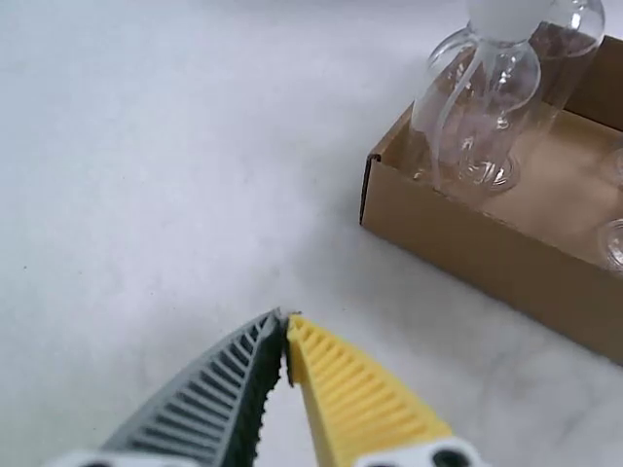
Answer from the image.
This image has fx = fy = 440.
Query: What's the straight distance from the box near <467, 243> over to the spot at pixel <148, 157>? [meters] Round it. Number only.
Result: 0.21
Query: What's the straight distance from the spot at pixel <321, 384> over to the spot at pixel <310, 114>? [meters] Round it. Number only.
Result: 0.24
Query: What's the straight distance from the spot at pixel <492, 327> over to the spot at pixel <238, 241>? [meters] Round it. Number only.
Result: 0.14
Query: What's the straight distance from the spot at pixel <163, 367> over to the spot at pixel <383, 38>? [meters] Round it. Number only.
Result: 0.30
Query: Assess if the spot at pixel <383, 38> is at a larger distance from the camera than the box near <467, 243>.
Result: Yes
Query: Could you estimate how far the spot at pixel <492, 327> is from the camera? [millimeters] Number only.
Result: 225
